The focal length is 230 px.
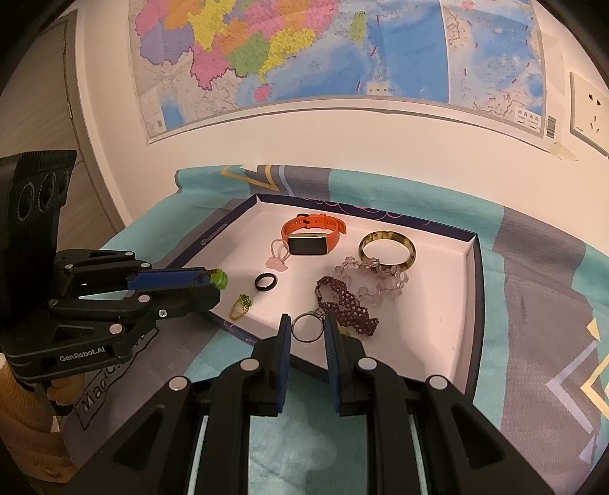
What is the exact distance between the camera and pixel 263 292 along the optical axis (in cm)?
22.2

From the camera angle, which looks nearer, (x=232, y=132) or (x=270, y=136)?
(x=270, y=136)

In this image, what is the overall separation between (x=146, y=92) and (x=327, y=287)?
0.71 meters

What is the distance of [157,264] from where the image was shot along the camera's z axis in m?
0.28

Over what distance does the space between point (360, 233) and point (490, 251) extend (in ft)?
0.54

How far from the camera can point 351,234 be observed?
0.26 meters

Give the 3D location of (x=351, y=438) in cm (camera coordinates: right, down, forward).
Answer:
(3.0, 11.4, 11.8)

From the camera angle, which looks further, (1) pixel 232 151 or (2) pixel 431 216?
(1) pixel 232 151

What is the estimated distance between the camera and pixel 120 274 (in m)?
0.12

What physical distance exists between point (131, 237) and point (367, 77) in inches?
18.70

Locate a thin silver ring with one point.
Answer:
[306,328]

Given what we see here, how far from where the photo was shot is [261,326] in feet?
0.64

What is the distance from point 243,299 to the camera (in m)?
0.21

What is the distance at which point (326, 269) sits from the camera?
23.3 centimetres

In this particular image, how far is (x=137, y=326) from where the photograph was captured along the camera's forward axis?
3.59 inches

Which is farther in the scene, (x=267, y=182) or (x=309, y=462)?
(x=267, y=182)

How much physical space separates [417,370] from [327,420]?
75mm

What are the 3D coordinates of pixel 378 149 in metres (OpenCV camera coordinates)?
(0.098, -0.153, 0.277)
